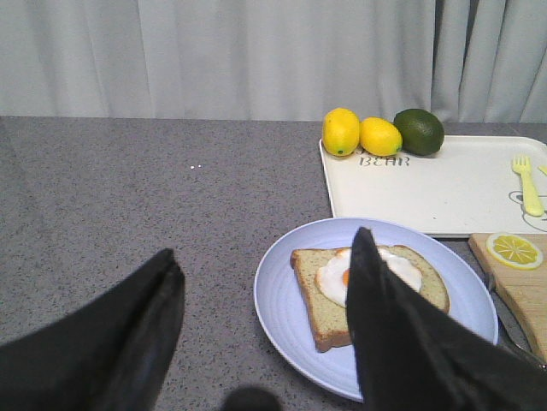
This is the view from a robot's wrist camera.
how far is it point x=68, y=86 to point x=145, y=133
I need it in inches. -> 6.6 inches
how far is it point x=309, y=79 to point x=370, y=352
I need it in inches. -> 28.0 inches
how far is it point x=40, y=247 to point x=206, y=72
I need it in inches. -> 16.0 inches
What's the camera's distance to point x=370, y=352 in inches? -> 3.9 inches
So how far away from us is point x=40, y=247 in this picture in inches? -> 19.5 inches
